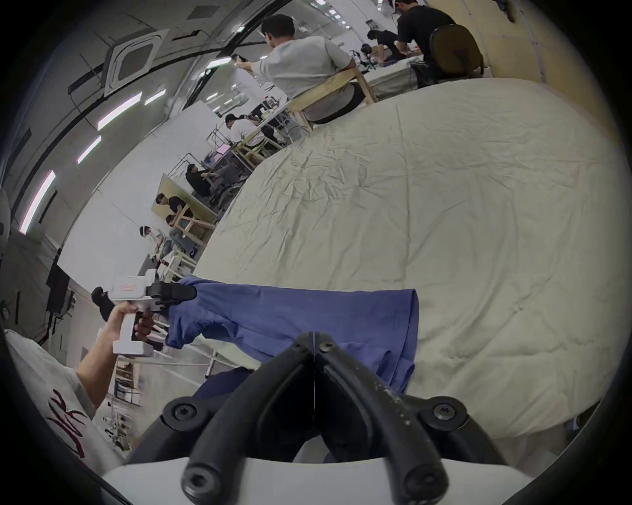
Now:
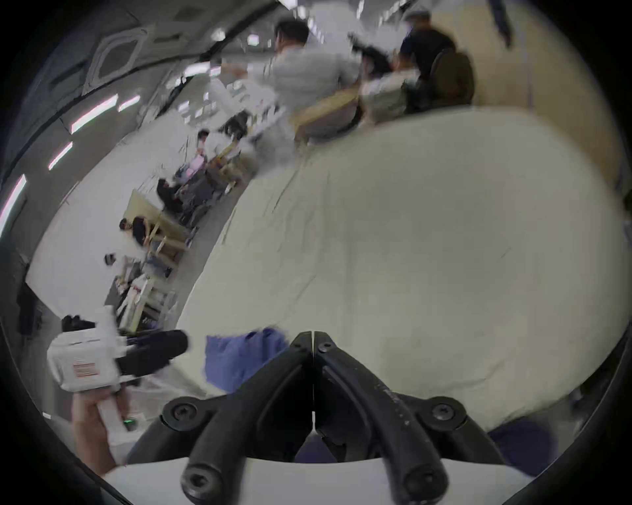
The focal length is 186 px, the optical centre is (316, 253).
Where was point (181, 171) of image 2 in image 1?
[210, 156]
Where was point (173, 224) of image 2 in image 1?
[202, 206]
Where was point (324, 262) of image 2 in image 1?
[280, 224]
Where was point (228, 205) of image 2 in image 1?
hidden
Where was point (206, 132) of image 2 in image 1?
[232, 120]
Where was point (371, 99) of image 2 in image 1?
[377, 83]
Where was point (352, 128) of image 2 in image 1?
[353, 109]
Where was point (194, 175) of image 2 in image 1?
[221, 160]
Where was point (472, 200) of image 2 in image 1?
[425, 158]
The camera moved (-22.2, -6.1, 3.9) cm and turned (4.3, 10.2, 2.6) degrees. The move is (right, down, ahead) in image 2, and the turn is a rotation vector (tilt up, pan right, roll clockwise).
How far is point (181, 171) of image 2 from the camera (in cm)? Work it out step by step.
Match in image 1: (210, 156)
Lens distortion: too large to triangulate
Depth by eye ≈ 332.9 cm
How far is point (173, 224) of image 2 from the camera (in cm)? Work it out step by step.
Match in image 1: (202, 206)
Lens distortion: too large to triangulate
Depth by eye ≈ 252.1 cm
